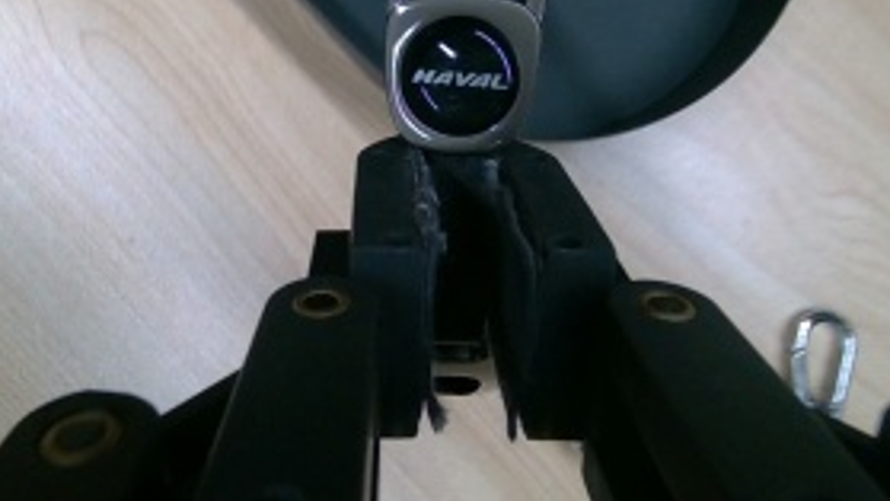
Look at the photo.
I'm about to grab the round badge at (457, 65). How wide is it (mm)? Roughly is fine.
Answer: Roughly 16 millimeters.
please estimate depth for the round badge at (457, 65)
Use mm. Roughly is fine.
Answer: Roughly 92 millimeters.
